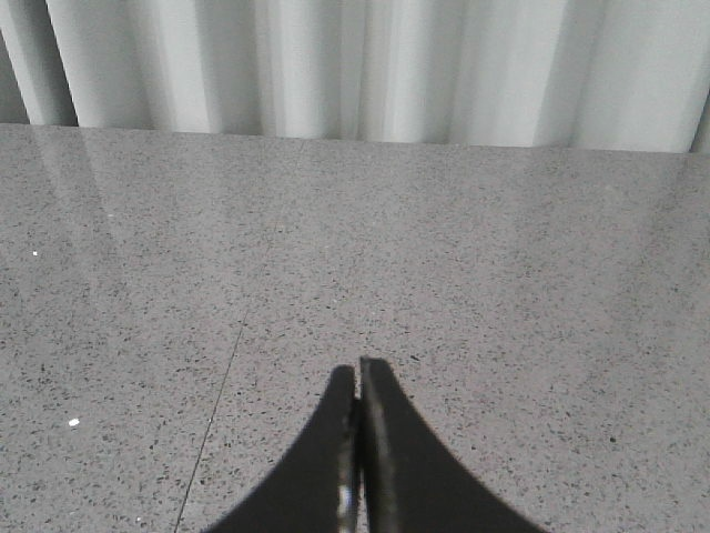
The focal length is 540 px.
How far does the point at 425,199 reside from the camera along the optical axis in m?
0.558

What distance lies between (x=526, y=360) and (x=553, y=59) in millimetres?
384

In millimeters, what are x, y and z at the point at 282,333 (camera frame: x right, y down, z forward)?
(-49, 57, 391)

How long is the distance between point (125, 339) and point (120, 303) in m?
0.041

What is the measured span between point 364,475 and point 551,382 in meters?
0.301

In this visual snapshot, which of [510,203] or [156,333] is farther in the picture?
[510,203]

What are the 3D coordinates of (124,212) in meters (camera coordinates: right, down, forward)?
(-0.215, -0.039, 0.522)

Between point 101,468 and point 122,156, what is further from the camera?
point 122,156

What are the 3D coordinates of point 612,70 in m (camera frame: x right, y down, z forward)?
(0.301, -0.211, 0.635)

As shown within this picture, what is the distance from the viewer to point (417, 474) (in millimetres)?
73

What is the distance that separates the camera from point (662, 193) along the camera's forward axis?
0.580 metres

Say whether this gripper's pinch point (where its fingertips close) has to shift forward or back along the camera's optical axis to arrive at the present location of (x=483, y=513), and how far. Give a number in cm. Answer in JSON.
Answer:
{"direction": "back", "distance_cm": 5.3}

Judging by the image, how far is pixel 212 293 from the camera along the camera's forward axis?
42.6 centimetres

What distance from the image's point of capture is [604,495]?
29.6 cm

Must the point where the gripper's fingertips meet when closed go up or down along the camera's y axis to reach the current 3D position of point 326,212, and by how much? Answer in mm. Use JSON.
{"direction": "up", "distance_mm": 72}

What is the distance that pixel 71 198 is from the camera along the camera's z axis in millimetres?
541

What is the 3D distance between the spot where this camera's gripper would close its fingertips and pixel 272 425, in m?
0.227

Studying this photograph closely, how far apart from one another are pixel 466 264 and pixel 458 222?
0.068m

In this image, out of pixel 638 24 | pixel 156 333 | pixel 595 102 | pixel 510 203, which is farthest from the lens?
pixel 595 102

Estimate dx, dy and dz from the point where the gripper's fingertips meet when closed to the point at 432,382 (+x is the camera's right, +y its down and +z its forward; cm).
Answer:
(5.0, 5.2, 24.1)

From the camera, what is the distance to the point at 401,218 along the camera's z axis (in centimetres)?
52.8

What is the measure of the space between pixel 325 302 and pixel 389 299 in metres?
0.050

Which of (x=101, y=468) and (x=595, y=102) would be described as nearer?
(x=101, y=468)

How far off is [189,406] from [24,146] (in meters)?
0.461

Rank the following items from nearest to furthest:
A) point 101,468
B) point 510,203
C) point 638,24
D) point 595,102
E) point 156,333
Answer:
point 101,468, point 156,333, point 510,203, point 638,24, point 595,102

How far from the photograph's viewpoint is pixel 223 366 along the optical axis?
1.193 feet

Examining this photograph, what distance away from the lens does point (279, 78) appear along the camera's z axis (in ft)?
2.154
